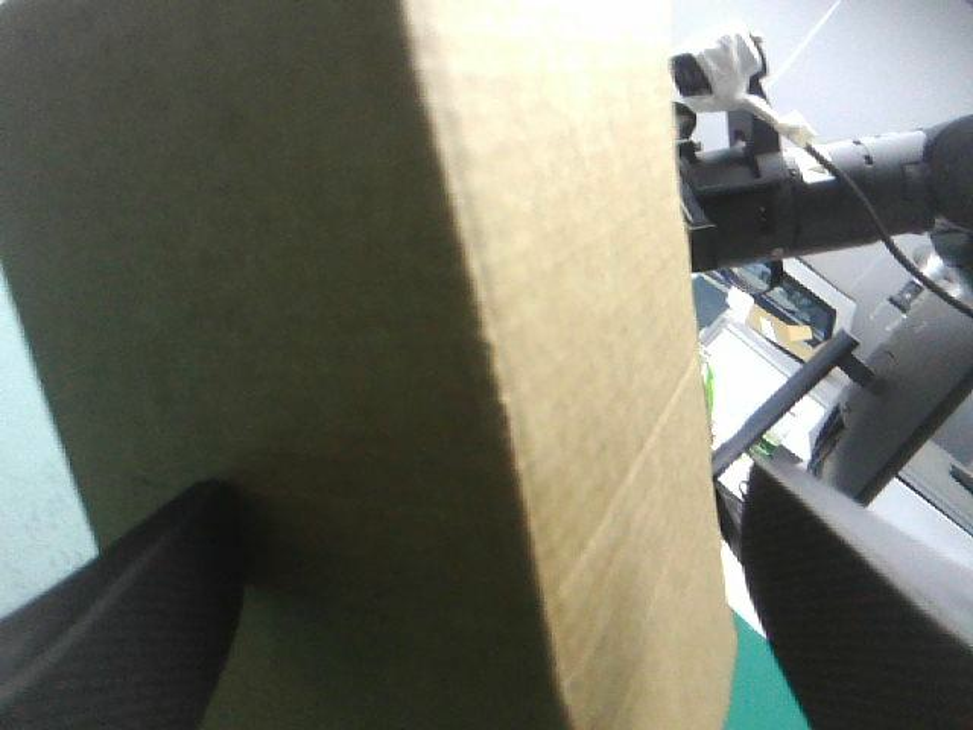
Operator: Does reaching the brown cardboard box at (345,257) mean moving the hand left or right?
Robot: left
